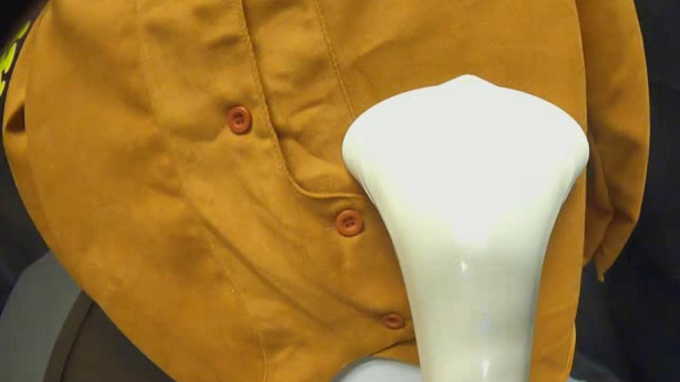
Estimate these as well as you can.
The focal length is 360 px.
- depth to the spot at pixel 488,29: 14.8 cm
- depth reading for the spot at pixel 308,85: 17.4 cm
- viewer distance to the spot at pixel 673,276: 41.5 cm
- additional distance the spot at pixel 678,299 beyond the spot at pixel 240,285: 17.4 cm
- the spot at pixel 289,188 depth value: 19.2 cm
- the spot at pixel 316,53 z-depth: 16.7 cm
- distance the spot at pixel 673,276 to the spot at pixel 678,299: 5.3 cm
